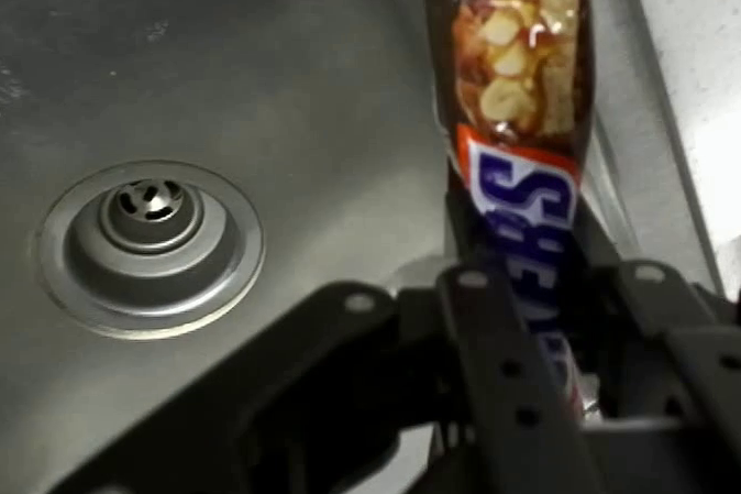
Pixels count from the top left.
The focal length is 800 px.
(1) The drain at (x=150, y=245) gets reached by a sideways scan starting at the image centre if the scan goes which way, left or right?
Solution: left
(2) To approach the drain, should a gripper at the image's centre head right or left in the picture?
Solution: left
